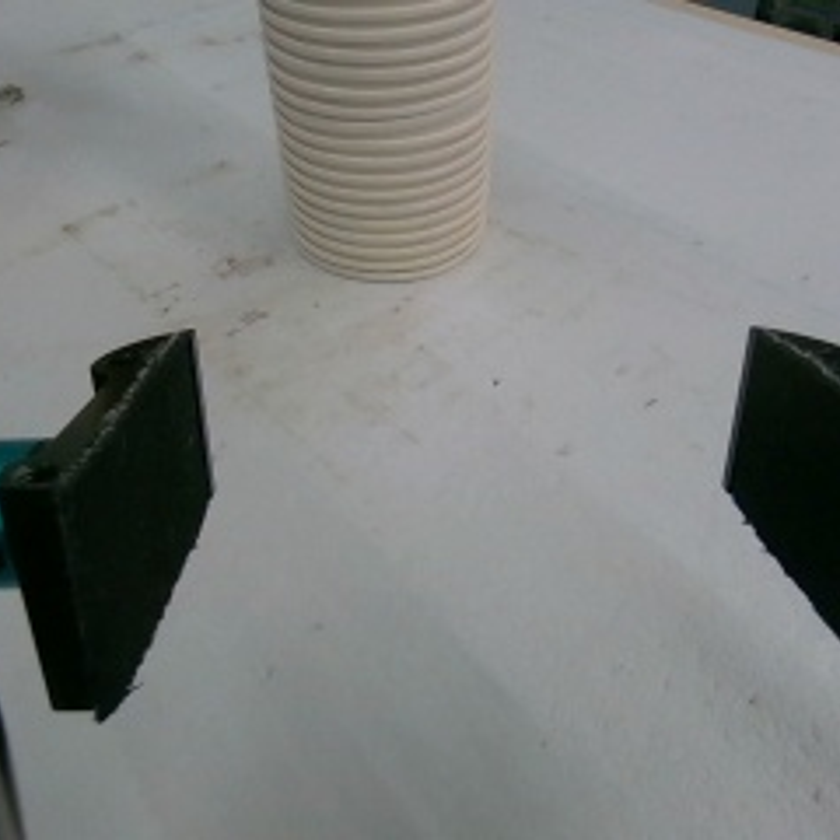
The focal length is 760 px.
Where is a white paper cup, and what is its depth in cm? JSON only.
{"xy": [379, 64], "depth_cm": 20.8}
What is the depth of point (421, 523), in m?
0.190
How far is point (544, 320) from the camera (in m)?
0.244
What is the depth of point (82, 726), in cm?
15.7
